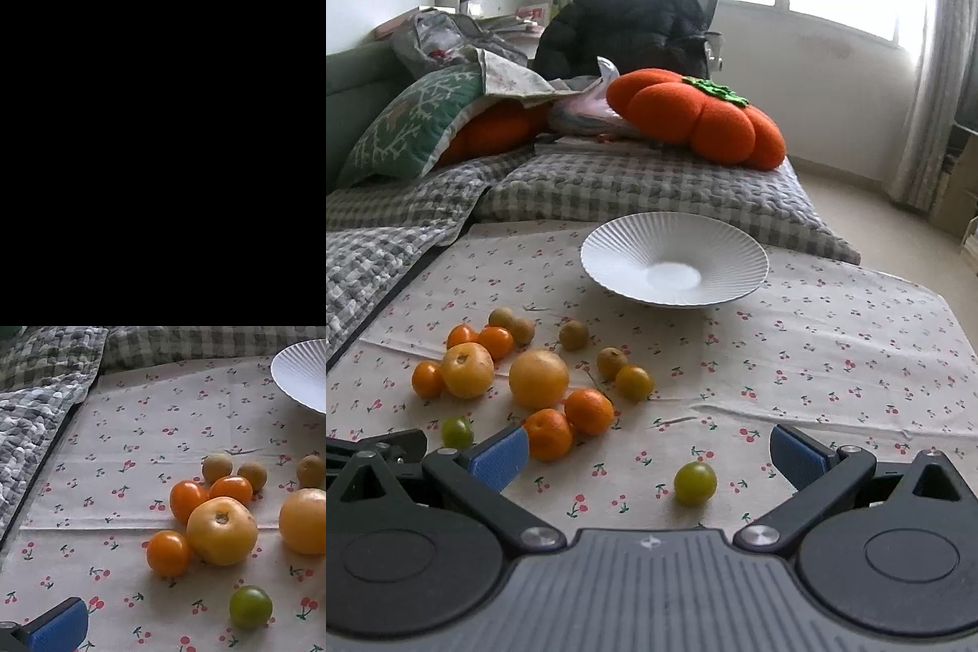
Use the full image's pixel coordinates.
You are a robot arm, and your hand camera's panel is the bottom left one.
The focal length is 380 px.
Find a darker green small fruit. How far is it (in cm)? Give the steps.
Pixel: (249, 606)
Edge pixels: (250, 585), (250, 629)
Span in pixels = 629 − 585 = 44 px
Real span ≈ 3.0 cm
Depth = focal length × real span ÷ span in pixels = 380 × 3.0 ÷ 44 = 25.9 cm
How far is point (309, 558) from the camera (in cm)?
28.0
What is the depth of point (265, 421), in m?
0.40
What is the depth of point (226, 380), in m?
0.47
